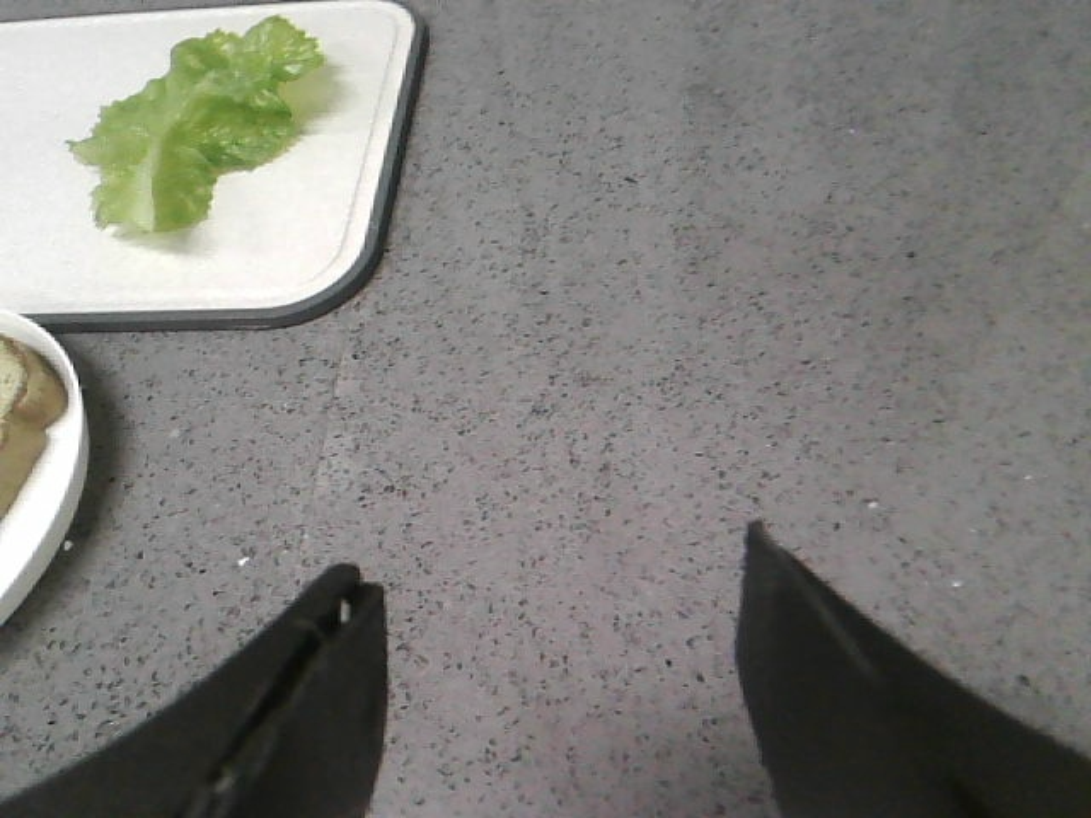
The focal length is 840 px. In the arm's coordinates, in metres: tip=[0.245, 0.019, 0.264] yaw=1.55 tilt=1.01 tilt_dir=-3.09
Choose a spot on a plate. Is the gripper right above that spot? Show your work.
Plate: pixel (36, 524)
Spot straight below the gripper: below the picture
Error right in the picture ≈ -0.206 m
Error up in the picture ≈ 0.104 m
Picture right, in the arm's axes = (cos(yaw), sin(yaw)) = (cos(1.55), sin(1.55)) = (0.021, 1.000)
Picture up, in the arm's axes = (-sin(yaw), cos(yaw)) = (-1.000, 0.021)
Move = error right · picture right + error up · picture up = -0.206 · (0.021, 1.000) + 0.104 · (-1.000, 0.021) = (-0.108, -0.204) m
Goal = tip + move = (0.245, 0.019) + (-0.108, -0.204) = (0.137, -0.185) m
Distance to move = √((-0.108)² + (-0.204)²) = 0.231 m
Lined up (within 0.02 m)? 0.231 ≥ 0.02, so no
